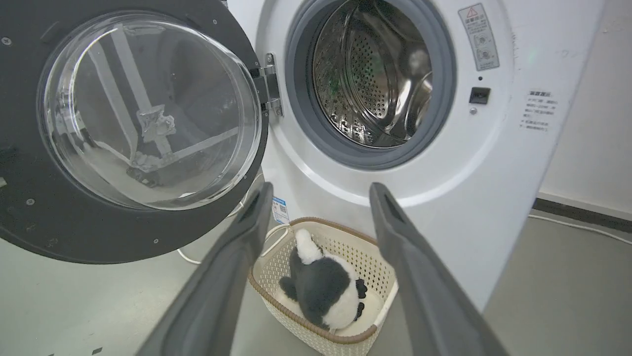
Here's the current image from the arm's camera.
steel drum in frame	yes
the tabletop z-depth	can't see any tabletop
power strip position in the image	no power strip in view
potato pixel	no potato in view
